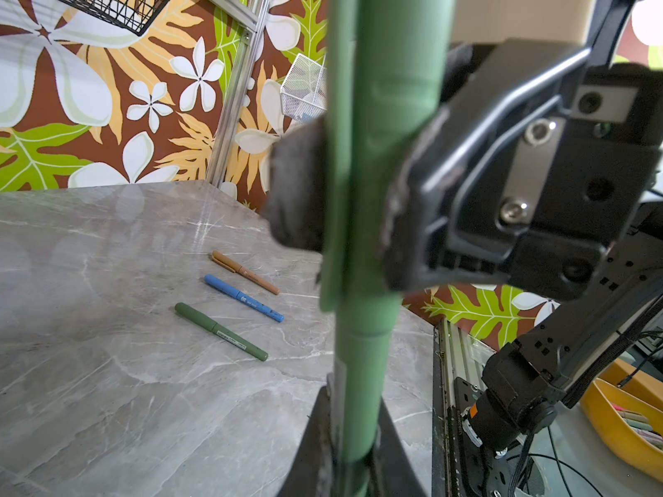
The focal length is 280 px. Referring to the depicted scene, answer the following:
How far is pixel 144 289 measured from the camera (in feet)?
1.30

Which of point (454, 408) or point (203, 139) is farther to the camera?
point (203, 139)

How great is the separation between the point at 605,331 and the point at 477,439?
0.21 metres

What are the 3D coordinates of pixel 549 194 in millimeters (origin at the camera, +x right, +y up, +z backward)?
(70, 16, -85)

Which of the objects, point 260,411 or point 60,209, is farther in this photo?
point 60,209

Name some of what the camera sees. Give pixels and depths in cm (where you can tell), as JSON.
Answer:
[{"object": "yellow bin", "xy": [648, 434]}, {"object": "orange-brown pen", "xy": [245, 272], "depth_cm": 50.7}, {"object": "blue pen", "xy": [243, 298], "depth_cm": 45.0}, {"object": "green pen cap", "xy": [398, 86]}, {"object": "dull green pen", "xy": [362, 365]}]

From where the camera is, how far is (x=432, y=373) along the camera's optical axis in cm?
50.8

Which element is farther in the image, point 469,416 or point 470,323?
point 470,323

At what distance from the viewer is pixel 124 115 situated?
537 millimetres

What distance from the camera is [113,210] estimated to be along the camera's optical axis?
51.2cm

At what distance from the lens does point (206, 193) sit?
2.370 ft

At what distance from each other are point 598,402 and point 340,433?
79.9 cm

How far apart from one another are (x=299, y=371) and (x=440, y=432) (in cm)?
22.6

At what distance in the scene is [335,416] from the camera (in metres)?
0.07

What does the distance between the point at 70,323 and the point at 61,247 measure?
5.43 inches

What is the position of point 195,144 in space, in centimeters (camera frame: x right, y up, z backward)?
(-33.7, 24.4, -71.5)

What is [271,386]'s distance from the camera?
0.35 m

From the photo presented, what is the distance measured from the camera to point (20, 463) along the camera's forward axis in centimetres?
22.0
